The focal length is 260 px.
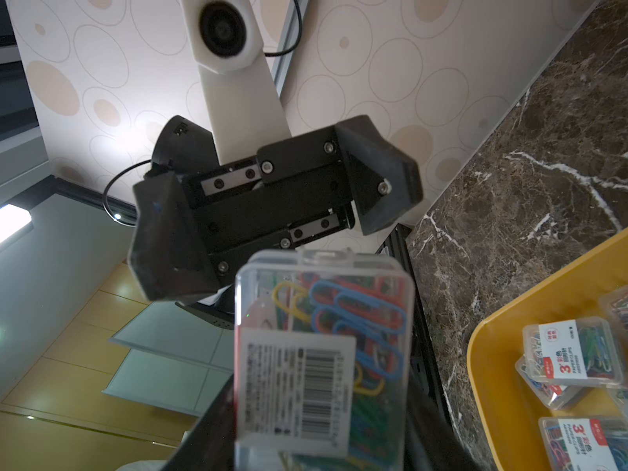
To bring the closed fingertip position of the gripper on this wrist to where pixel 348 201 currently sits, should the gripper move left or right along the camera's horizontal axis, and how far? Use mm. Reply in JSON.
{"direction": "right", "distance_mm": 21}

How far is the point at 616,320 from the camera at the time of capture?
233 mm

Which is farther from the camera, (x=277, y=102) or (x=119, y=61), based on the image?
(x=119, y=61)

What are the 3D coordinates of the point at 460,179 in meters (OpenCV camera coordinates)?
(0.307, -0.110, 0.543)

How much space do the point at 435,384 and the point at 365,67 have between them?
55.1cm

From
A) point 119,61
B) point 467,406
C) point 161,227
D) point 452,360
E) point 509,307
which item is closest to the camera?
point 161,227

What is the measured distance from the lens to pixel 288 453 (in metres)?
0.072

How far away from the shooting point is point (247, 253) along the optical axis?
6.34 inches

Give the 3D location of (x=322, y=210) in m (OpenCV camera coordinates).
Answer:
(0.006, -0.016, 0.173)

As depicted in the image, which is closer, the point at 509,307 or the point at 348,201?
the point at 348,201

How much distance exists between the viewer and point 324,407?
0.233ft

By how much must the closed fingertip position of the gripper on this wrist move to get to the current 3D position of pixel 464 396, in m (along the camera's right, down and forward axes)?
(0.215, 0.166, 0.281)

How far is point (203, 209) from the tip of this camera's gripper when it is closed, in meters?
0.113

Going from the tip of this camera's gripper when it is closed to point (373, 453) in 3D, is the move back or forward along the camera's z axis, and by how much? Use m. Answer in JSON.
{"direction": "back", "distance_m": 0.024}

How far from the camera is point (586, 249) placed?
29.3 centimetres

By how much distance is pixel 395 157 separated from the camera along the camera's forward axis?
0.334ft

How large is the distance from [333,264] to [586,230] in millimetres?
384

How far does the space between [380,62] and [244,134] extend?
466 mm

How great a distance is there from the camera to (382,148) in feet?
0.369

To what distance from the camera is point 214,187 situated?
0.524 feet

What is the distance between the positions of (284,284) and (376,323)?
27 mm

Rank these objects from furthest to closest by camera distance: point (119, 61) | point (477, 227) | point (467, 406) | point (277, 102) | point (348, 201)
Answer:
point (119, 61) > point (477, 227) > point (467, 406) > point (348, 201) > point (277, 102)

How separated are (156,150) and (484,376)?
39.8 centimetres

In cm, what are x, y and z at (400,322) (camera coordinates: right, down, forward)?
(2.3, 2.2, 7.0)

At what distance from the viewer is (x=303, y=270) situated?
0.235ft

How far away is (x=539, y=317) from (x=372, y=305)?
1.062 feet

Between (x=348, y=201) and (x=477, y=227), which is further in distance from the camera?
(x=477, y=227)
